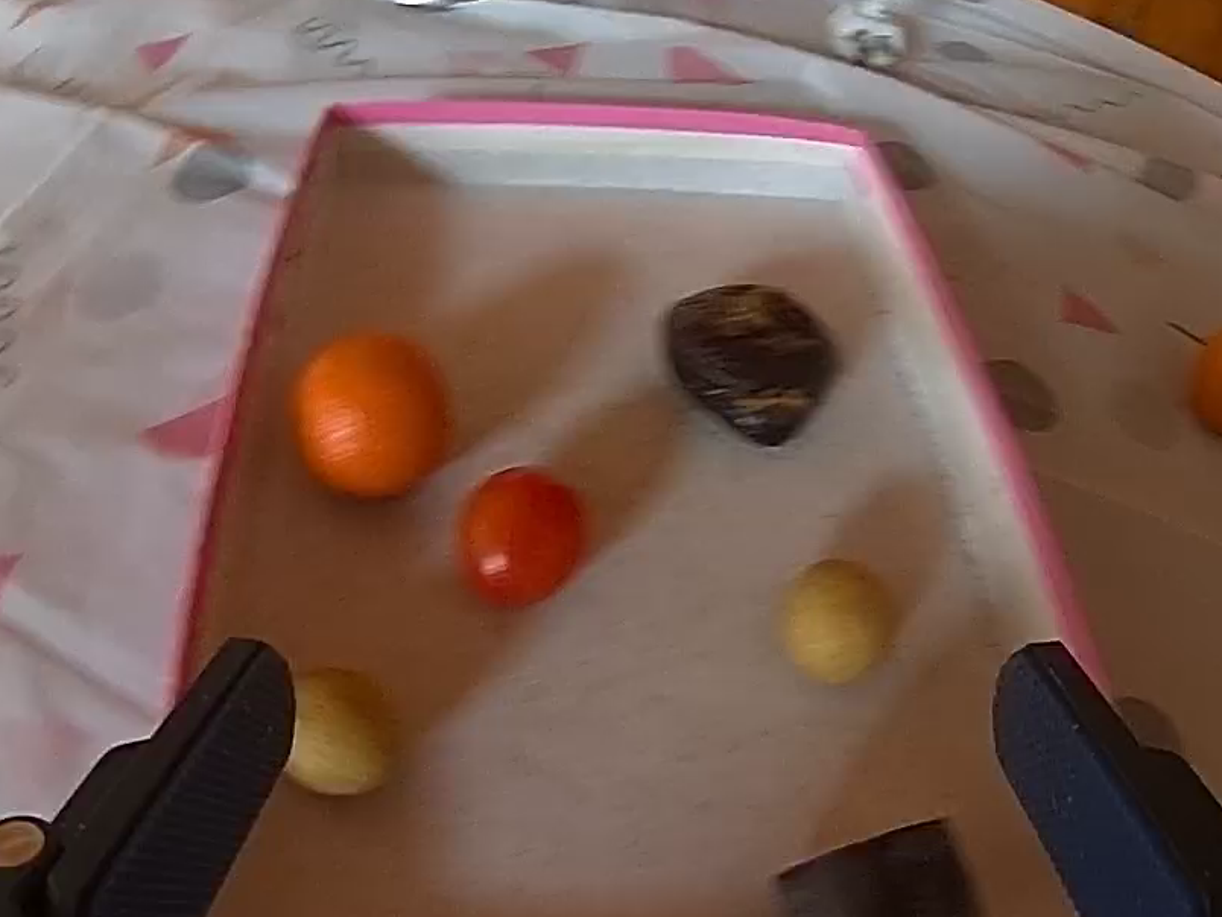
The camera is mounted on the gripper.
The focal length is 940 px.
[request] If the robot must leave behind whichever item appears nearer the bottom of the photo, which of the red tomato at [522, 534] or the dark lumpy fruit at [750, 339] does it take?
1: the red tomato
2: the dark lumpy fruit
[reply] 2: the dark lumpy fruit
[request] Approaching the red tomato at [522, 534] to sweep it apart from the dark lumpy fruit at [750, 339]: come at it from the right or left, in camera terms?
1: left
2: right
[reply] 2: right
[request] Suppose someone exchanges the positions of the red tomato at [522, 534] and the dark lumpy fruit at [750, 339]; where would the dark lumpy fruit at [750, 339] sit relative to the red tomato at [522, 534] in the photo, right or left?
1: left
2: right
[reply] 1: left
